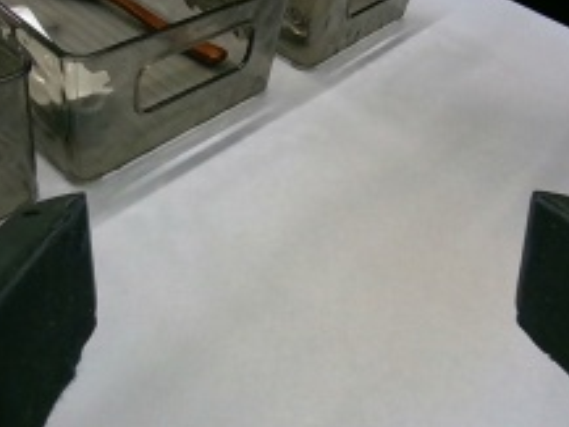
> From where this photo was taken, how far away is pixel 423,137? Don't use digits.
three hundred seventy-three millimetres
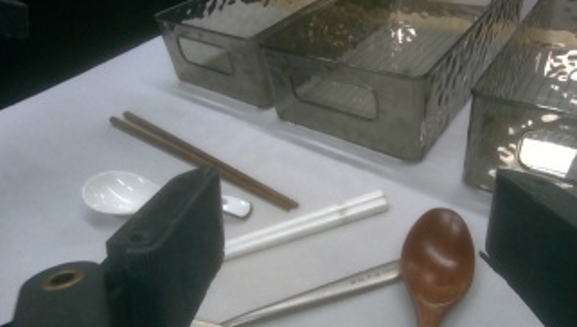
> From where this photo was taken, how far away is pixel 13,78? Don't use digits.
five hundred sixty-four millimetres
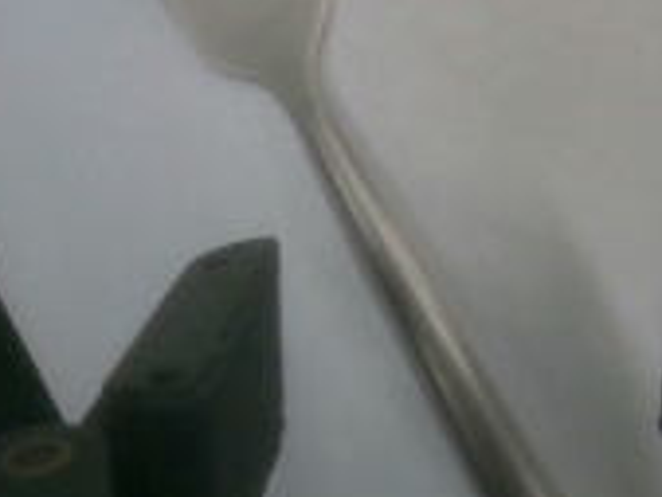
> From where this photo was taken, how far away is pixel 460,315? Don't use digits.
one hundred twenty-nine millimetres
